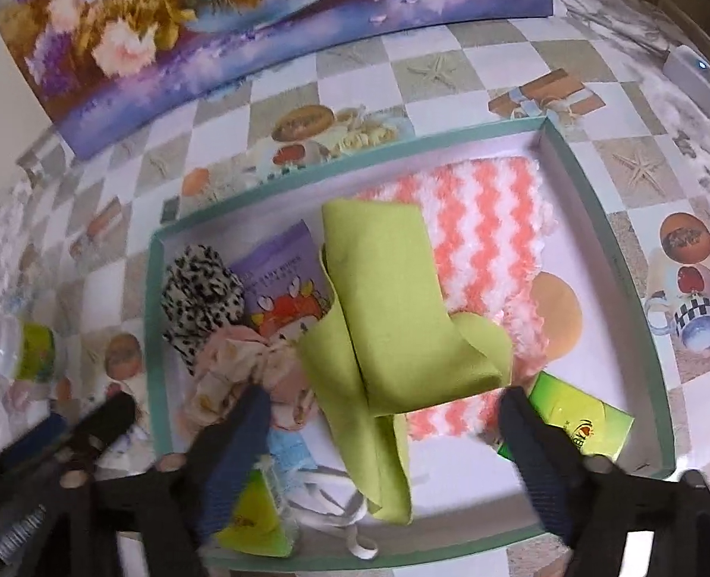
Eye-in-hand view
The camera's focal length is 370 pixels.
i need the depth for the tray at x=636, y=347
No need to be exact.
That's 0.16 m.

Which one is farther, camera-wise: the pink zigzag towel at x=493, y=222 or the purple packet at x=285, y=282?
The purple packet is further away.

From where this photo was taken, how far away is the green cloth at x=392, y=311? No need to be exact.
It's about 0.14 m away.

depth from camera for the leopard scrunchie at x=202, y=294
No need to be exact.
Somewhere near 0.20 m.

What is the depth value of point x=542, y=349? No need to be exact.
About 0.16 m from the camera.

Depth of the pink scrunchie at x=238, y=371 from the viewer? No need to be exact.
Looks like 0.17 m.

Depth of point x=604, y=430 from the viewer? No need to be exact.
0.14 m from the camera.

